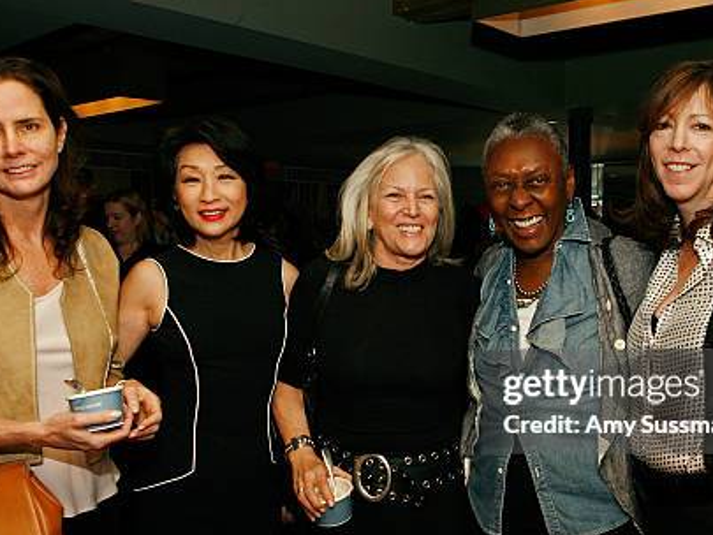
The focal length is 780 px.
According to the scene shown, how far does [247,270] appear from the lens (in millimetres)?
2059

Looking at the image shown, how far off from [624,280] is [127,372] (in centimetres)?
128

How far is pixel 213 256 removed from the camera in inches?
80.8

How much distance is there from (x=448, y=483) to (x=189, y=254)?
884mm

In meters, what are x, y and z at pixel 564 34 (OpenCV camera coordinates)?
(1.75, -1.96, 6.51)

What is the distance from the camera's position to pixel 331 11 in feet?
16.5

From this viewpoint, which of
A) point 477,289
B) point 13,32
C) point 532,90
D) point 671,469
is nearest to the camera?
point 671,469

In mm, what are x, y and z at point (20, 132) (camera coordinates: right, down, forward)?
(-685, -274, 1616)

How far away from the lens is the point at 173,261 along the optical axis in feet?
6.59

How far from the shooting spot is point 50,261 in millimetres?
1716

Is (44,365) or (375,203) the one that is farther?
(375,203)

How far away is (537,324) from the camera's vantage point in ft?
6.14

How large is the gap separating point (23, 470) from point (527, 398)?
111cm

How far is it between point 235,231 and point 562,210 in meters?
0.86

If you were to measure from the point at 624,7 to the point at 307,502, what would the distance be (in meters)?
3.04

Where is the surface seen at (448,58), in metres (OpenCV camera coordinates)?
(0.72, -1.62, 6.06)

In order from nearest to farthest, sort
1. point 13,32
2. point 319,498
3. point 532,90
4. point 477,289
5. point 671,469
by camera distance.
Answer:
point 671,469 < point 319,498 < point 477,289 < point 13,32 < point 532,90

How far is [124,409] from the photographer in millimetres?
1493

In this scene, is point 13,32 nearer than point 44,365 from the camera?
No

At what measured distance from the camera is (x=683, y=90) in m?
1.59

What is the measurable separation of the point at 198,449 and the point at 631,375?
1038 mm

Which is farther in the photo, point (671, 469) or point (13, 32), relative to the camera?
point (13, 32)

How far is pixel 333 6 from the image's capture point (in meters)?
5.03
